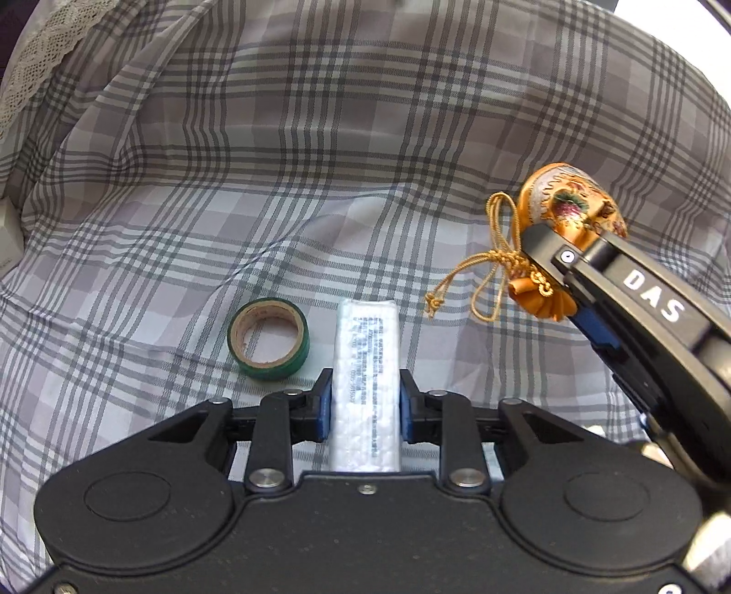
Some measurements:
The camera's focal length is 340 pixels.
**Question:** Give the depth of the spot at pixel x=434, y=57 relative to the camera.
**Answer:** 19.4 centimetres

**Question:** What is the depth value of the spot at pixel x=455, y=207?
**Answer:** 26.5 centimetres

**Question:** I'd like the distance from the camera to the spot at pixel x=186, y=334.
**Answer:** 18.9 centimetres

